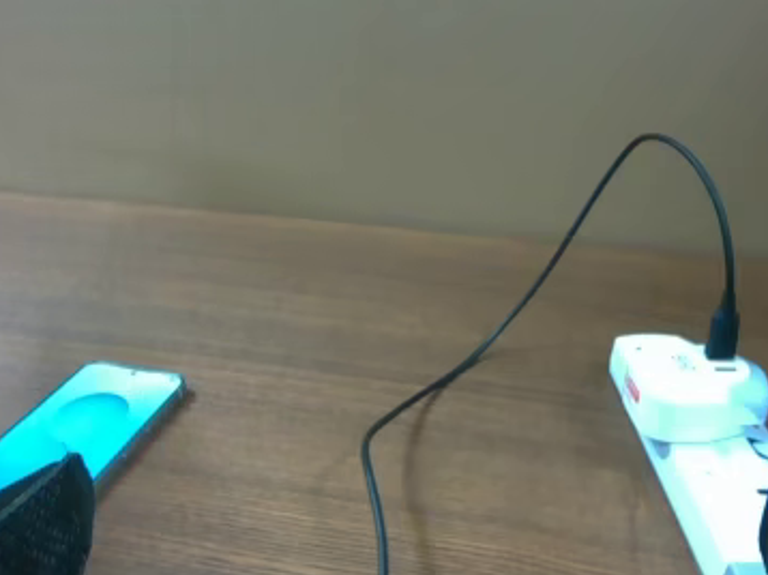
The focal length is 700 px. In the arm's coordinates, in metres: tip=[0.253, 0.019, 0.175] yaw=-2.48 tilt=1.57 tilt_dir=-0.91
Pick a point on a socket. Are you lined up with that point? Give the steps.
Socket: pixel (704, 438)
Going straight down, the gripper lands: below the picture
Gap right in the picture: about 0.145 m
Gap up in the picture: about 0.205 m
Picture right, in the arm's axes = (cos(yaw), sin(yaw)) = (cos(-2.48), sin(-2.48)) = (-0.789, -0.614)
Picture up, in the arm's axes = (-sin(yaw), cos(yaw)) = (0.614, -0.789)
Move = gap right * picture right + gap up * picture up = 0.145 * (-0.789, -0.614) + 0.205 * (0.614, -0.789) = (0.011, -0.251) m
Target = tip + move = (0.253, 0.019) + (0.011, -0.251) = (0.264, -0.232) m
Length of the move = sqrt(0.011^2 + (-0.251)^2) = 0.251 m
Lined up (within 0.02 m)? 0.251 >= 0.02, so no
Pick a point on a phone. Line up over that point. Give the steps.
Phone: pixel (52, 438)
Going straight down, the gripper lands: below the picture
Gap right in the picture: about -0.189 m
Gap up in the picture: about 0.211 m
Picture right, in the arm's axes = (cos(yaw), sin(yaw)) = (cos(-2.48), sin(-2.48)) = (-0.789, -0.614)
Picture up, in the arm's axes = (-sin(yaw), cos(yaw)) = (0.614, -0.789)
Move = gap right * picture right + gap up * picture up = -0.189 * (-0.789, -0.614) + 0.211 * (0.614, -0.789) = (0.279, -0.050) m
Target = tip + move = (0.253, 0.019) + (0.279, -0.050) = (0.532, -0.031) m
Length of the move = sqrt(0.279^2 + (-0.050)^2) = 0.283 m
Already lined up (within 0.02 m)? 0.283 >= 0.02, so no
